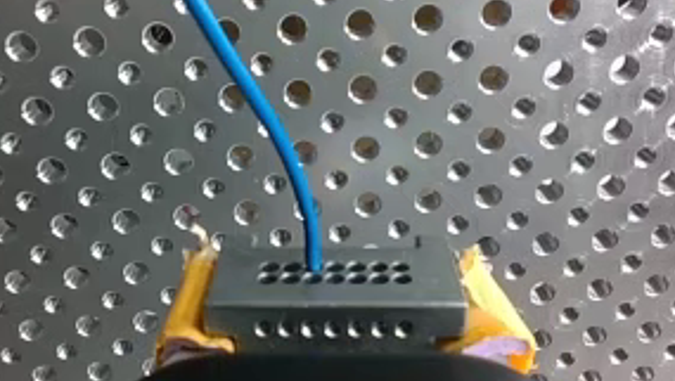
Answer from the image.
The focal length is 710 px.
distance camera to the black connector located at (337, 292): 110 mm
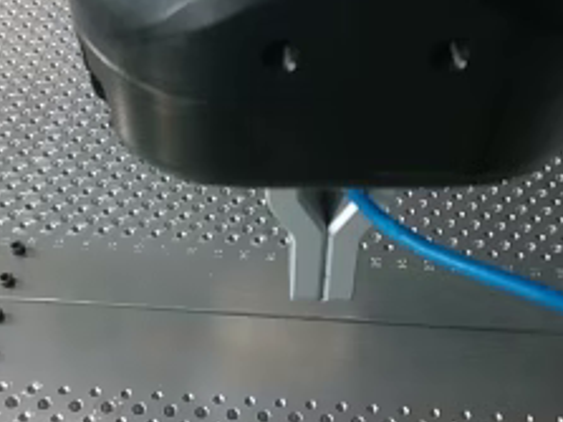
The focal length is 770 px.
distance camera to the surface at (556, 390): 511 mm
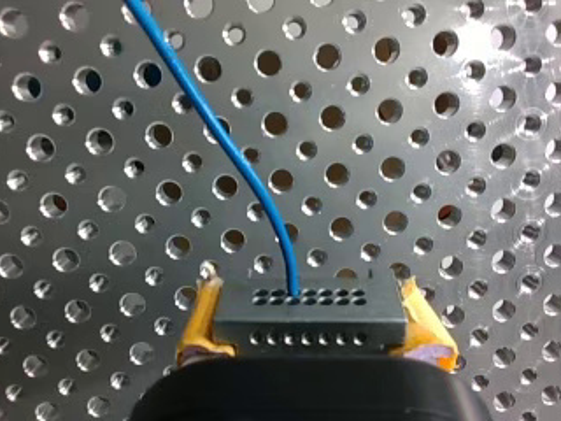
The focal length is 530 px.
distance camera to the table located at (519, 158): 190 mm
